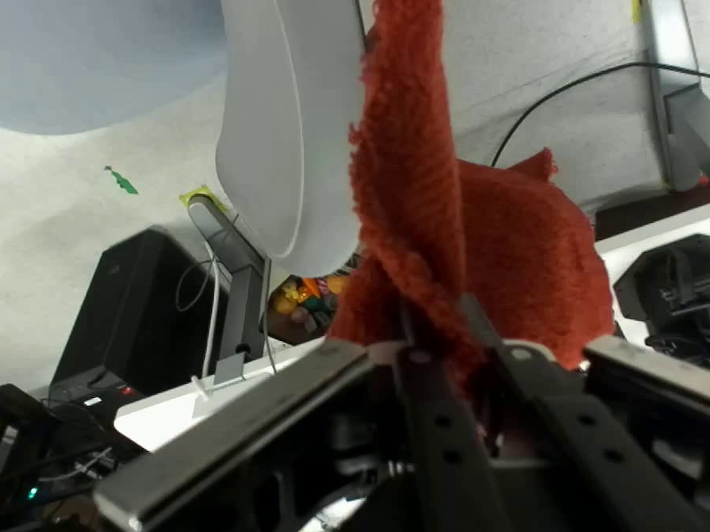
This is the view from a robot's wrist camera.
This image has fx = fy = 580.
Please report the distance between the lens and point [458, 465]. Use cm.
Point [458, 465] sits about 8.4 centimetres away.
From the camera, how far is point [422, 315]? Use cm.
I'd say 14.7 centimetres.
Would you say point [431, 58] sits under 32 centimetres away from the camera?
yes
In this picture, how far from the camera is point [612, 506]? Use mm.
Roughly 75 millimetres from the viewpoint.
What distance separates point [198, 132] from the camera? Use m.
It's roughly 1.257 metres from the lens.
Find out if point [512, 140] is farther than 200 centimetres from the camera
no
